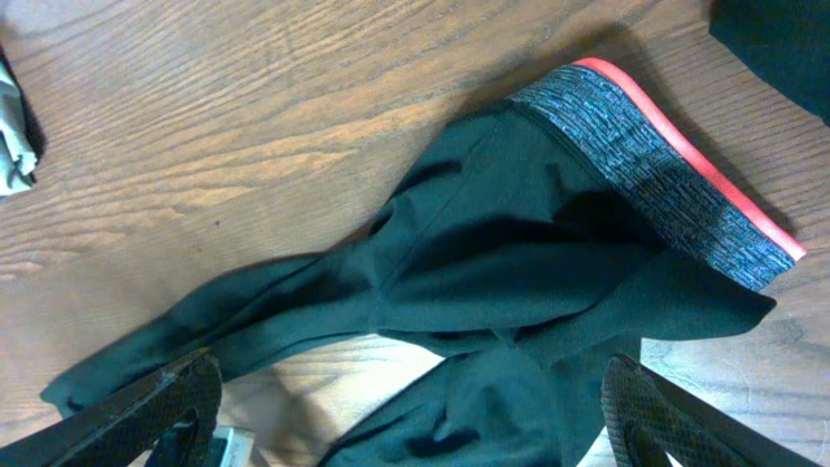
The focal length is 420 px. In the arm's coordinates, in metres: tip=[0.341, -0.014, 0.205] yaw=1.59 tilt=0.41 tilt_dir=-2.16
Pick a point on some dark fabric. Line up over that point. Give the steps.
Dark fabric: at (773, 31)
Going straight down, the gripper lands at: (505, 239)
Offset right in the image ≈ 0.122 m
Offset up in the image ≈ 0.110 m
Image right, in the arm's axes = (cos(yaw), sin(yaw)) = (cos(1.59), sin(1.59)) = (-0.019, 1.000)
Image up, in the arm's axes = (-sin(yaw), cos(yaw)) = (-1.000, -0.019)
Move = offset right * image right + offset up * image up = 0.122 * (-0.019, 1.000) + 0.110 * (-1.000, -0.019) = (-0.112, 0.120) m
Target = tip + move = (0.341, -0.014) + (-0.112, 0.120) = (0.229, 0.106) m
Distance to move = sqrt((-0.112)^2 + 0.120^2) = 0.164 m
Lined up already (within 0.02 m)? 0.164 >= 0.02, so no
